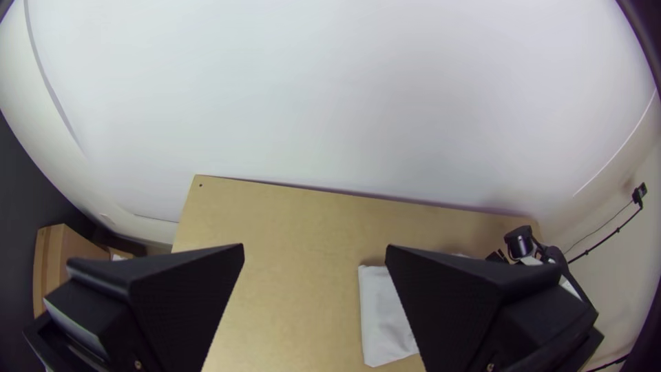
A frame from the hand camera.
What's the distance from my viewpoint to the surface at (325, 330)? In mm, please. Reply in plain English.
The distance from the camera to the surface at (325, 330) comes out to 381 mm.

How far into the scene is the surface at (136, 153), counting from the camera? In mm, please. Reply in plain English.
In this image, the depth of the surface at (136, 153) is roughly 447 mm.

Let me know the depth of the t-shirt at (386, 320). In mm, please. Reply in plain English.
The t-shirt at (386, 320) has a depth from the camera of 402 mm.

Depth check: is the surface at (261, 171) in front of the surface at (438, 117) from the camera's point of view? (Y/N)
N

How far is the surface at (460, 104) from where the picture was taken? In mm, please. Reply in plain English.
The z-distance from the camera to the surface at (460, 104) is 337 mm.

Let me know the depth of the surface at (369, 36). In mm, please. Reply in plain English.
The camera sees the surface at (369, 36) at a depth of 259 mm.

